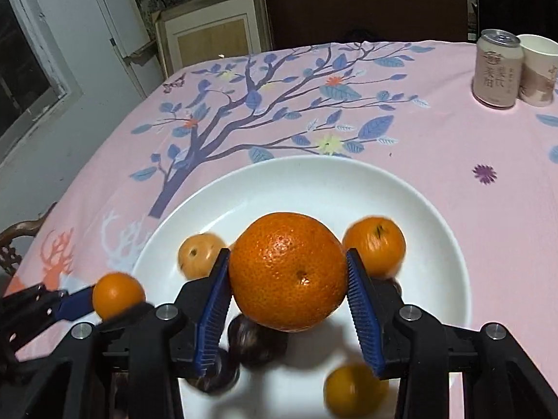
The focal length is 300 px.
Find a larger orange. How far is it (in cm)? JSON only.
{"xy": [286, 262], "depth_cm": 10.2}
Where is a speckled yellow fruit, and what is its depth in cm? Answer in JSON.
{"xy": [354, 394], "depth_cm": 12.7}
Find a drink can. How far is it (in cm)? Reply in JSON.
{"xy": [499, 52], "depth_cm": 26.2}
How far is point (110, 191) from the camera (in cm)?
36.2
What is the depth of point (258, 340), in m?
0.171
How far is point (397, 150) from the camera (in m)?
0.302
